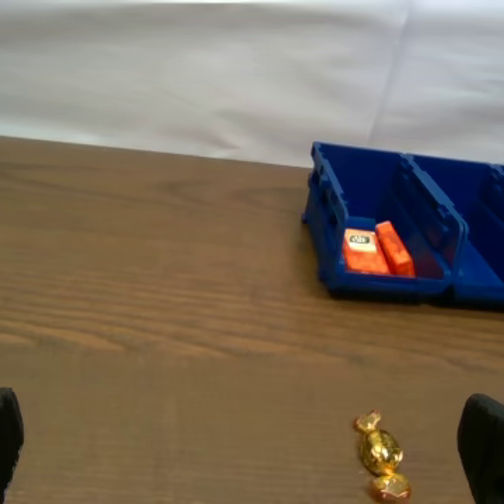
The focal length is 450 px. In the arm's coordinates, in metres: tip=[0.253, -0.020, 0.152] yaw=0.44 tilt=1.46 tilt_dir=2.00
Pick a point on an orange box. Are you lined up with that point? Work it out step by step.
Orange box: at (401, 263)
Where the gripper would land, going straight down: below the image
Gap right in the image ≈ 0.161 m
Gap up in the image ≈ 0.277 m
Image right, in the arm's axes = (cos(yaw), sin(yaw)) = (cos(0.44), sin(0.44)) = (0.905, 0.426)
Image up, in the arm's axes = (-sin(yaw), cos(yaw)) = (-0.426, 0.905)
Move = gap right · image right + gap up · image up = 0.161 · (0.905, 0.426) + 0.277 · (-0.426, 0.905) = (0.028, 0.319) m
New position = tip + move = (0.253, -0.020) + (0.028, 0.319) = (0.281, 0.299) m
Length of the move = √(0.028² + 0.319²) = 0.320 m
Lined up (within 0.02 m)? 0.320 ≥ 0.02, so no
